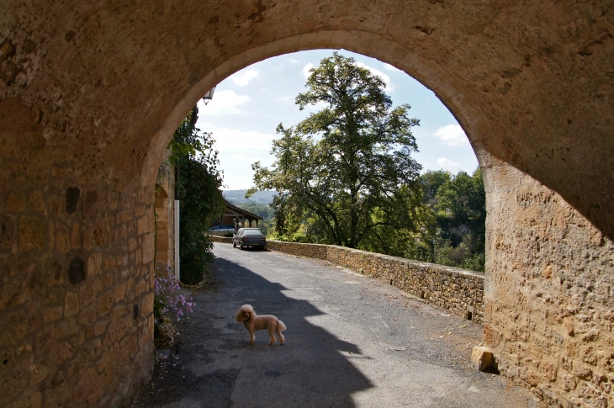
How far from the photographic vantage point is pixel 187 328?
6305 millimetres

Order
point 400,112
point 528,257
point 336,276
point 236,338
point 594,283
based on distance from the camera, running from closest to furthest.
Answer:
point 594,283, point 528,257, point 236,338, point 336,276, point 400,112

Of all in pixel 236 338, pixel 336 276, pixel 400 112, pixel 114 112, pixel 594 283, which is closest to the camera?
pixel 114 112

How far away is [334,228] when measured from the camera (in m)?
24.7

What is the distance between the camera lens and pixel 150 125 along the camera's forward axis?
12.0ft

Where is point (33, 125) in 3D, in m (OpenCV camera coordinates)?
(-1.34, -0.38, 2.13)

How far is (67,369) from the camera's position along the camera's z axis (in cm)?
262

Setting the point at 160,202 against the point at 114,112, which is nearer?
the point at 114,112

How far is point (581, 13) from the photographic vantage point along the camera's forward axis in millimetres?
2664

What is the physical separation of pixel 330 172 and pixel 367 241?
484 cm

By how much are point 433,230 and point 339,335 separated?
1883 cm

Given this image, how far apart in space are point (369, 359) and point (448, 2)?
12.5 feet

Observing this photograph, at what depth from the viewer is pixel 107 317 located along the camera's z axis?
3.22m

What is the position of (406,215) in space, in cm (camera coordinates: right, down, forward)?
(506, 60, 2212)

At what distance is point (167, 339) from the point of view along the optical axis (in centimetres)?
526

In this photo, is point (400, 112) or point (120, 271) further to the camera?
point (400, 112)

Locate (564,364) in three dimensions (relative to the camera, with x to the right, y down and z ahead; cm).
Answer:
(222, 139, 376)

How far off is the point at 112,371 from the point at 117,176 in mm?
1480

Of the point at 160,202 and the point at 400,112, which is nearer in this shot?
the point at 160,202

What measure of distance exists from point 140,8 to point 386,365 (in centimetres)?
423

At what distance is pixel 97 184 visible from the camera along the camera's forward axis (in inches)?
120

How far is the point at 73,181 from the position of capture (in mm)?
2689

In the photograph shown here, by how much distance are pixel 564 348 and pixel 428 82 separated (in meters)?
2.83
